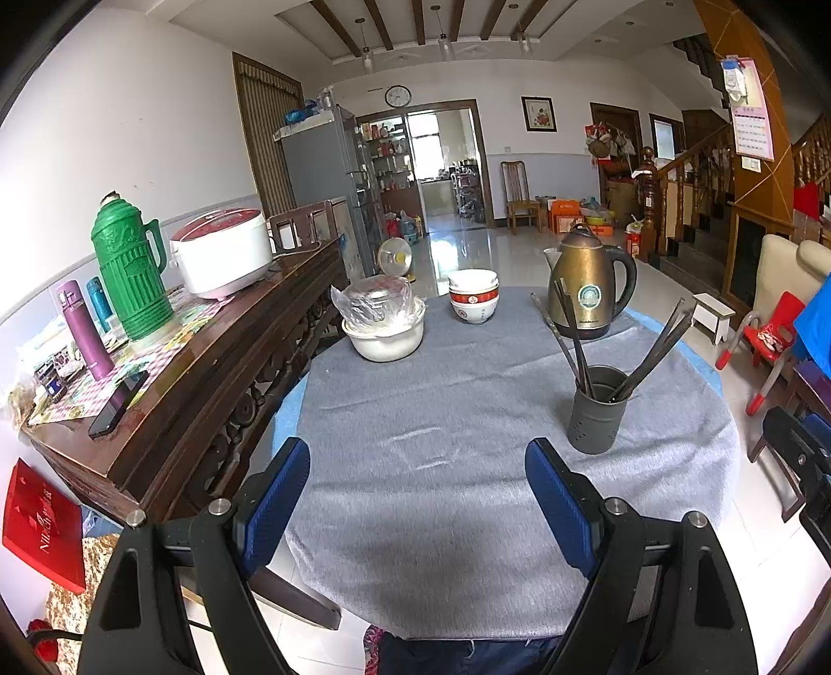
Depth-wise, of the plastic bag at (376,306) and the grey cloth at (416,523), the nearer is the grey cloth.
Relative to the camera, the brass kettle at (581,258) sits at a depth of 55.6 cm.
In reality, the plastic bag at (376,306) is 15.0 cm wide.
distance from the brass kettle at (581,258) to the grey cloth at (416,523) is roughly 55.8 cm
